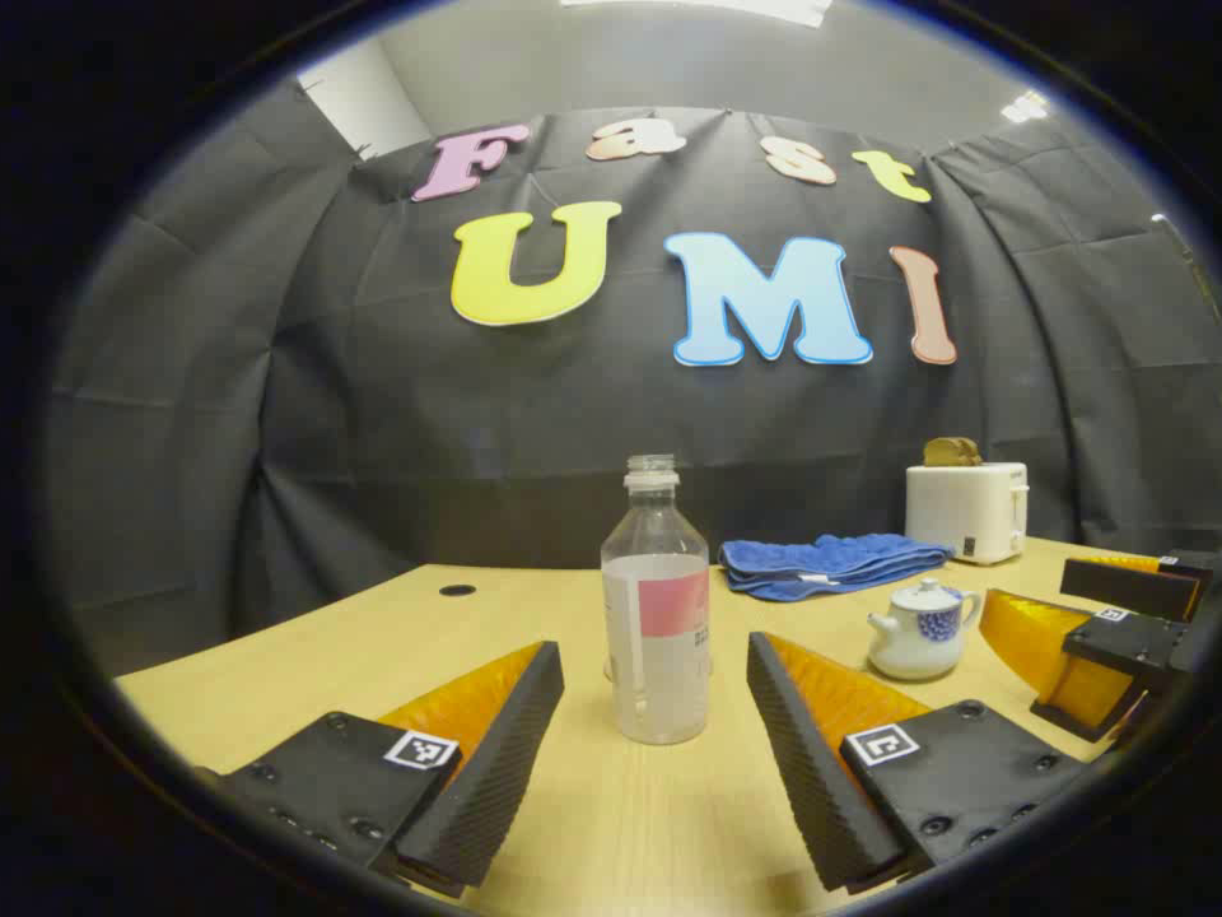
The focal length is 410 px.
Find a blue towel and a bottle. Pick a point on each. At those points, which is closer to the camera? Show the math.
Blue towel: at (838, 564), depth ~ 52.6 cm
Bottle: at (657, 558), depth ~ 20.4 cm
Compare the depths: 20.4 < 52.6
Answer: bottle
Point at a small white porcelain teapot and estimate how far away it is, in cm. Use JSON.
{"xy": [917, 647], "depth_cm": 23.0}
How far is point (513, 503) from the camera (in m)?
0.660
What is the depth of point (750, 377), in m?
0.669
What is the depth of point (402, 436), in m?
0.653
